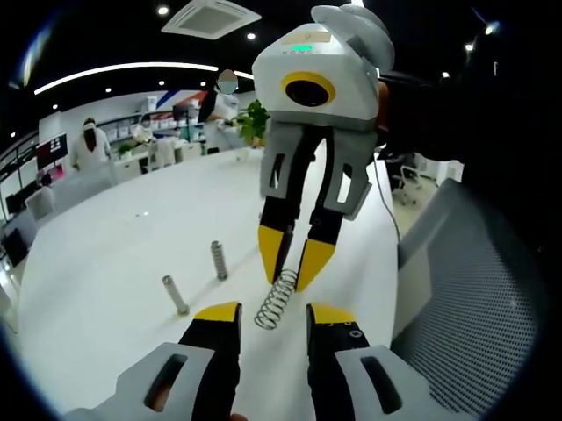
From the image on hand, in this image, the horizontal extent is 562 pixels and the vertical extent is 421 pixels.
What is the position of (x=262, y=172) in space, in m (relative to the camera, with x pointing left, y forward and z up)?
(0.013, 0.141, 0.035)

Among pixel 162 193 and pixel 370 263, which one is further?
pixel 162 193

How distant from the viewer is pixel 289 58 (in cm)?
6.2

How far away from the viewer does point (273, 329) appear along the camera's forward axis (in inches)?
6.75

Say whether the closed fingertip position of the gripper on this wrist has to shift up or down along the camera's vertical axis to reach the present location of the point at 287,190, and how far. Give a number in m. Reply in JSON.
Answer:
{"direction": "up", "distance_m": 0.078}

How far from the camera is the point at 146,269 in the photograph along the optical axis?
236 millimetres

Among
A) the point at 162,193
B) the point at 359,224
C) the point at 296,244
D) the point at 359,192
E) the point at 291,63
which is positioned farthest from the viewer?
the point at 162,193

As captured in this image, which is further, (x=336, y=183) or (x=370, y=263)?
(x=370, y=263)

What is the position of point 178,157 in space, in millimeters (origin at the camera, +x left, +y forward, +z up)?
(1650, 2619, 986)

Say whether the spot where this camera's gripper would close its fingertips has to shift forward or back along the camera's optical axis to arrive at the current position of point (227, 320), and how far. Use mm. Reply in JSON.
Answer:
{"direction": "back", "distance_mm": 33}

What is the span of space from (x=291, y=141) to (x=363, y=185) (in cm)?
6.1

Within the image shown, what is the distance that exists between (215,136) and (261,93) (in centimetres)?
159.6

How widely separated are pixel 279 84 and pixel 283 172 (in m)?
0.07

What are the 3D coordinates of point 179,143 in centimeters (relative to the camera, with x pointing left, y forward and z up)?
(172.7, 270.6, 128.4)

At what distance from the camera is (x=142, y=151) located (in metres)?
2.29

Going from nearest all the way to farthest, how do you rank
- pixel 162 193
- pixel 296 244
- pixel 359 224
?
1. pixel 296 244
2. pixel 359 224
3. pixel 162 193

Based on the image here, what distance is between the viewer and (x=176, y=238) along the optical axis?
0.32m

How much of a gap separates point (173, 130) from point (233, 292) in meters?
4.94

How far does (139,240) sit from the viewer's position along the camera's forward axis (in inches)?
11.92

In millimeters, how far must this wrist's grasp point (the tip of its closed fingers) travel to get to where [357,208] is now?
82

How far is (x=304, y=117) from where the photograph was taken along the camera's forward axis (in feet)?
0.37

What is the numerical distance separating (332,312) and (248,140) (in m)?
0.85

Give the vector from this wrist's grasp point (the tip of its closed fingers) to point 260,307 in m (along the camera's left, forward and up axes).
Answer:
(0.026, 0.083, -0.046)

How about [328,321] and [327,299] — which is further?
[327,299]

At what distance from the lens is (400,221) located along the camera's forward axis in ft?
6.57

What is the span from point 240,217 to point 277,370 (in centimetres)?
31.5

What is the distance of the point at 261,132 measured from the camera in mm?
734
